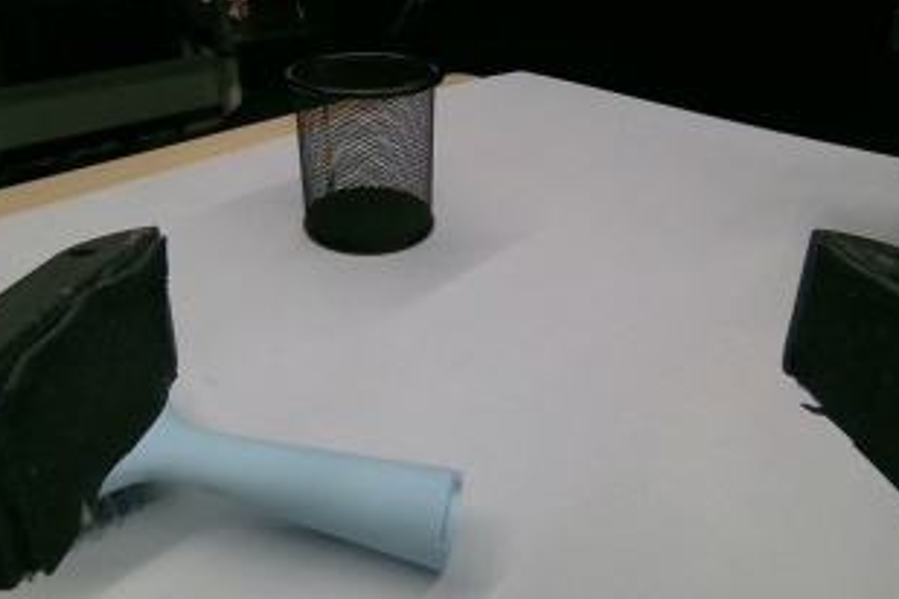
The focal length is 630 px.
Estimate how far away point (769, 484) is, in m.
0.240
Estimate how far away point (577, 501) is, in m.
0.231
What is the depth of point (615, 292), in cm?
35.3
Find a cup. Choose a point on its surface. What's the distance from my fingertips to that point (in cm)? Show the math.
Where the fingertips would meet: at (495, 262), depth: about 11.2 cm
Cup: at (368, 202), depth: about 36.3 cm
Ahead = object depth - fingertip depth = 36.3 - 11.2 = 25.1 cm
Right of the fingertips: about -5.1 cm
Down from the fingertips: about -3.0 cm
Distance = sqrt(ahead^2 + right^2 + down^2) = sqrt(25.1^2 + (-5.1)^2 + (-3.0)^2) = 25.8 cm
